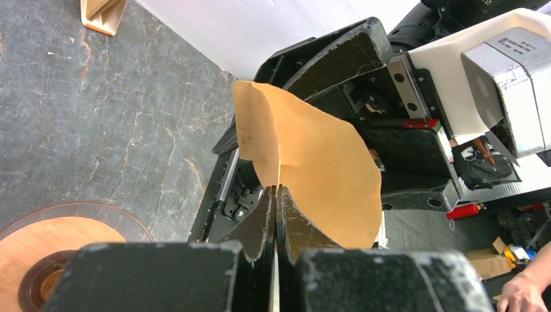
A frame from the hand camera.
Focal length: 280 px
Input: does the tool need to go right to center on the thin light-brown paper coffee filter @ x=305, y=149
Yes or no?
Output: Yes.
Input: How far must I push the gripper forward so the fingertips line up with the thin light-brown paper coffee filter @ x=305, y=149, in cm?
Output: About 2cm.
